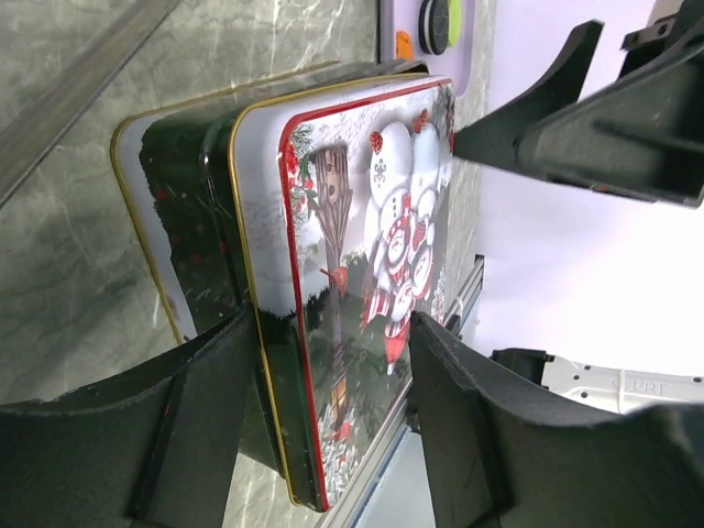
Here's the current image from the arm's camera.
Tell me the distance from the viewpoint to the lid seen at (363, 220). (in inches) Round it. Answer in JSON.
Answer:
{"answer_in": 7}
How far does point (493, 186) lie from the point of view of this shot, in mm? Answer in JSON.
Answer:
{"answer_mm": 746}
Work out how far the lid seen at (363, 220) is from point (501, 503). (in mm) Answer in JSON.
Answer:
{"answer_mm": 116}
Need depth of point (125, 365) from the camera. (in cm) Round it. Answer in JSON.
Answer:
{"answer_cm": 17}
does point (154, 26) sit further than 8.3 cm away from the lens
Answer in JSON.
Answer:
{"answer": true}
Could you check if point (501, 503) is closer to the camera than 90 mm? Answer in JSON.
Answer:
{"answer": true}
